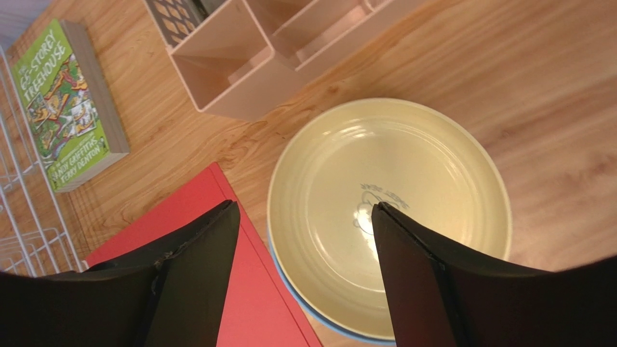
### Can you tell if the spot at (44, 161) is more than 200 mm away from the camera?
yep

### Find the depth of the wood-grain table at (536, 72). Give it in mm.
~254 mm

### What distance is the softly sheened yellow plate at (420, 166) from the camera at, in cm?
~27.6 cm

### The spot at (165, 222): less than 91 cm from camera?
yep

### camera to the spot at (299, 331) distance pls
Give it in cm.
~33.3 cm

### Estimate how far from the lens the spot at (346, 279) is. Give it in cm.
~30.6 cm

